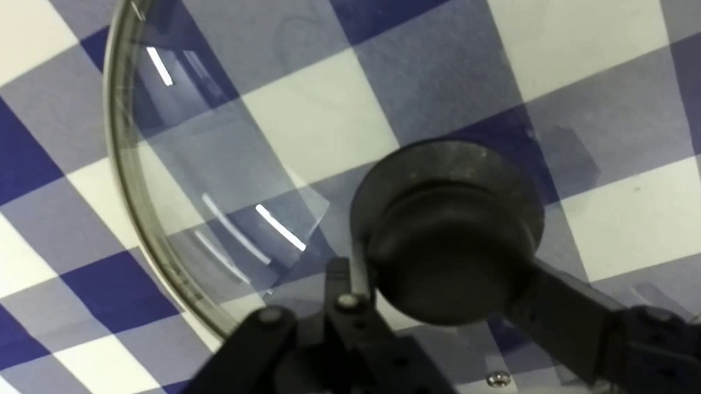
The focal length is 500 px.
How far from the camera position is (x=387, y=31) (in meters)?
0.169

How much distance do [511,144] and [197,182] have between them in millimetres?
124

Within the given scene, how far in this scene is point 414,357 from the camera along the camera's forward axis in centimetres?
9.7

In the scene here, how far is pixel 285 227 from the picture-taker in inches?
8.37

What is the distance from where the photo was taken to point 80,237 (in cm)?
23.2

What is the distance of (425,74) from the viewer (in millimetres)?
174

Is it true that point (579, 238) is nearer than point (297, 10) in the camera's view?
No

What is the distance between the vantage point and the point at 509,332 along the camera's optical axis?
220 mm

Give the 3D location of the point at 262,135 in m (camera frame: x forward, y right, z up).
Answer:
(0.194, -0.034, 0.024)

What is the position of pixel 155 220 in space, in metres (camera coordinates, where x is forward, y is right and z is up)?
(0.219, -0.085, -0.010)

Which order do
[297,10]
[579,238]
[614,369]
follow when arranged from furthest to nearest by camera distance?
[579,238] > [297,10] > [614,369]

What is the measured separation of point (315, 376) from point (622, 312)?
0.250ft

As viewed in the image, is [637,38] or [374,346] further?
[637,38]

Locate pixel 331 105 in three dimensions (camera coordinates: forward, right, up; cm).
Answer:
(18.4, -0.7, 3.3)

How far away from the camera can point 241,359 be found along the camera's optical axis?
10.2 cm

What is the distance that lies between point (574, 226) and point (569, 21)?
7.5cm

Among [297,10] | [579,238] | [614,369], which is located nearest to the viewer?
[614,369]

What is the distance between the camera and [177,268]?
226mm

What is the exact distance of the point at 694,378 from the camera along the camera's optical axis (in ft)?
0.306

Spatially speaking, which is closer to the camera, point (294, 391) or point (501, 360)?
point (294, 391)

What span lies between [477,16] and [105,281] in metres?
0.204

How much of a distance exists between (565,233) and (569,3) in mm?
83

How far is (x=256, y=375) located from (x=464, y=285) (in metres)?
0.072
